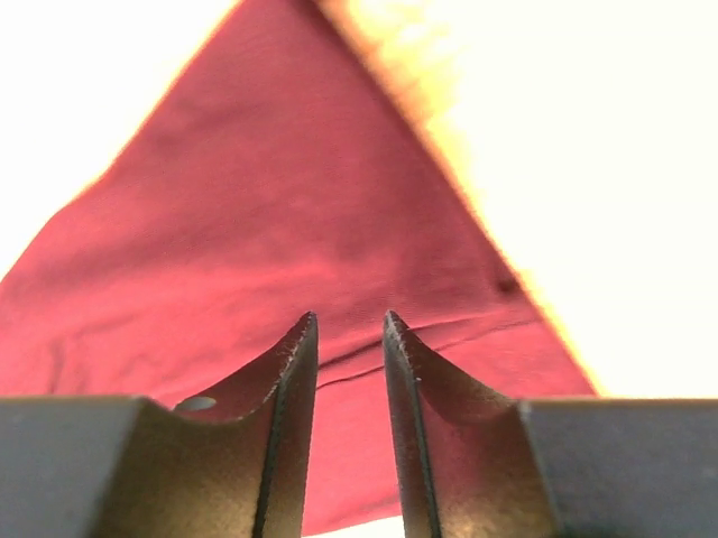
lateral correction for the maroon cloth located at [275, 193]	left
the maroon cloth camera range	14.8cm
